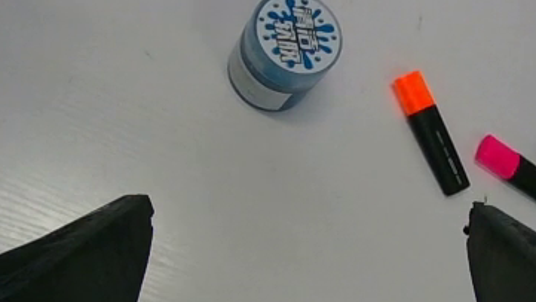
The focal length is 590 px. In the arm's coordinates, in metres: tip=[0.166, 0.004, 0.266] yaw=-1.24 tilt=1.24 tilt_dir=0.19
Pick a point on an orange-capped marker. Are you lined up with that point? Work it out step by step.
Orange-capped marker: at (416, 101)
Spot straight below the gripper: (168, 290)
Gap right in the image ≈ 0.177 m
Gap up in the image ≈ 0.153 m
Image right, in the arm's axes = (cos(yaw), sin(yaw)) = (cos(-1.24), sin(-1.24)) = (0.325, -0.946)
Image up, in the arm's axes = (-sin(yaw), cos(yaw)) = (0.946, 0.325)
Move = gap right · image right + gap up · image up = 0.177 · (0.325, -0.946) + 0.153 · (0.946, 0.325) = (0.202, -0.118) m
Goal = tip + move = (0.166, 0.004) + (0.202, -0.118) = (0.368, -0.114) m
Distance to move = √(0.202² + (-0.118)²) = 0.234 m
Lined up (within 0.02 m)? 0.234 ≥ 0.02, so no
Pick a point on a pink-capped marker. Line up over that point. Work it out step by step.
Pink-capped marker: at (493, 156)
Spot straight below the gripper: (168, 290)
Gap right in the image ≈ 0.249 m
Gap up in the image ≈ 0.116 m
Image right, in the arm's axes = (cos(yaw), sin(yaw)) = (cos(-1.24), sin(-1.24)) = (0.325, -0.946)
Image up, in the arm's axes = (-sin(yaw), cos(yaw)) = (0.946, 0.325)
Move = gap right · image right + gap up · image up = 0.249 · (0.325, -0.946) + 0.116 · (0.946, 0.325) = (0.191, -0.198) m
Goal = tip + move = (0.166, 0.004) + (0.191, -0.198) = (0.357, -0.194) m
Distance to move = √(0.191² + (-0.198)²) = 0.275 m
Already lined up (within 0.02 m)? 0.275 ≥ 0.02, so no
